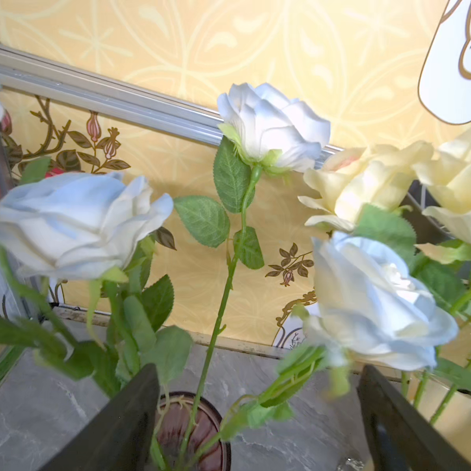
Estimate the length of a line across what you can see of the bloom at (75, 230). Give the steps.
True size ≈ 5.1 cm
Endpoints: (75, 173), (75, 279)
Size in the image = 279 − 173 = 106 px
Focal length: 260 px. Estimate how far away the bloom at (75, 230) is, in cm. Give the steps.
Depth = focal length × true size ÷ size in the image = 260 × 5.1 ÷ 106 = 12.5 cm
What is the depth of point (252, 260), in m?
0.247
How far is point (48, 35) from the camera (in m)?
0.275
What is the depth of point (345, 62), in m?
0.286
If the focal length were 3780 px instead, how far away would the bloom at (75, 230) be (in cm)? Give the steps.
Depth = focal length × true size ÷ size in the image = 3780 × 5.1 ÷ 106 = 181.9 cm
